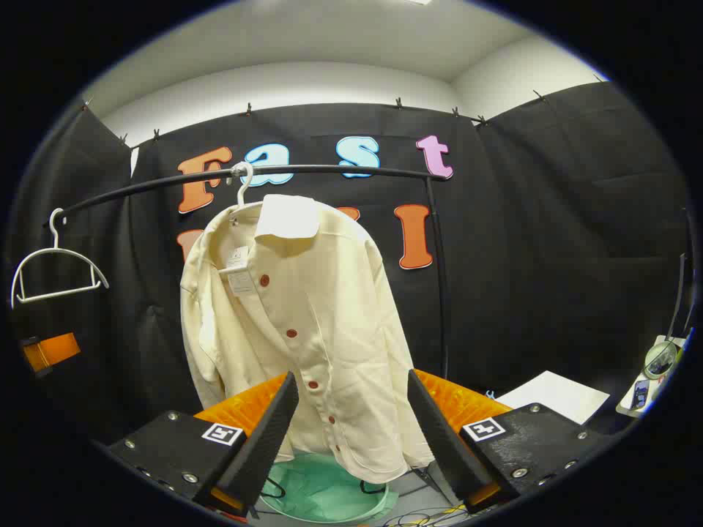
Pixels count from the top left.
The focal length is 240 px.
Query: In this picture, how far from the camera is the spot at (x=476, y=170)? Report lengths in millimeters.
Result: 1052
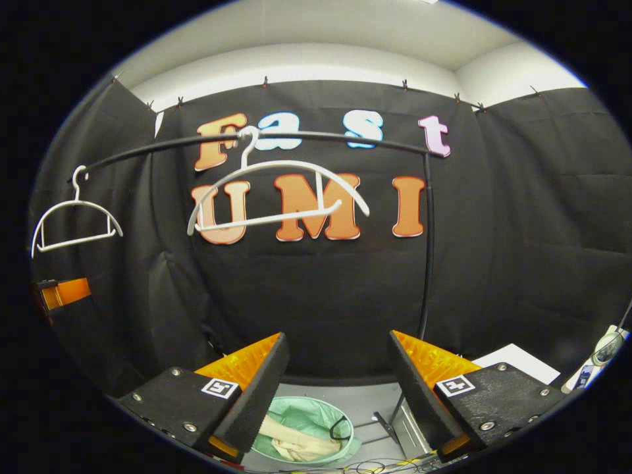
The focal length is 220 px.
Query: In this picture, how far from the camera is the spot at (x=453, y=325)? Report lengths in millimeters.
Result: 946
